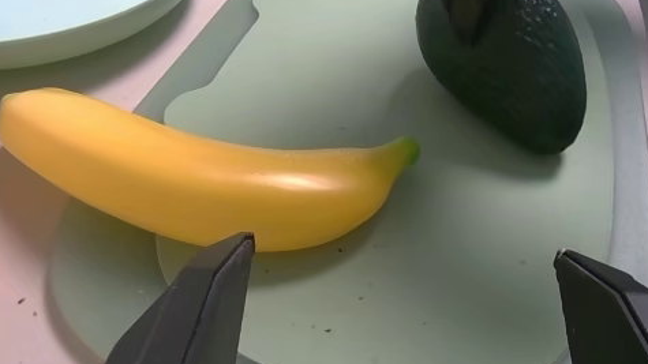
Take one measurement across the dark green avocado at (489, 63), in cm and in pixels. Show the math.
Actual span: about 5.9 cm
Edge pixels: (435, 75), (579, 46)
Span in pixels = sqrt((579 - 435)^2 + (75 - 46)^2) = 147 px
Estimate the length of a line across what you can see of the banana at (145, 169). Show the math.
Actual span: about 13.0 cm
Edge pixels: (8, 150), (384, 202)
Span in pixels = sqrt((384 - 8)^2 + (202 - 150)^2) = 380 px
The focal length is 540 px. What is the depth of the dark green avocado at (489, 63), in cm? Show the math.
Distance from the camera = focal length * actual span / span in pixels = 540 * 5.9 / 147 = 21.7 cm
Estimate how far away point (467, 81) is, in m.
0.227
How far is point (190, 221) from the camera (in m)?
0.168
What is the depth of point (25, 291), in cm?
17.2
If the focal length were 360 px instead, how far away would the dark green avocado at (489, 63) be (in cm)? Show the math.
Distance from the camera = focal length * actual span / span in pixels = 360 * 5.9 / 147 = 14.4 cm
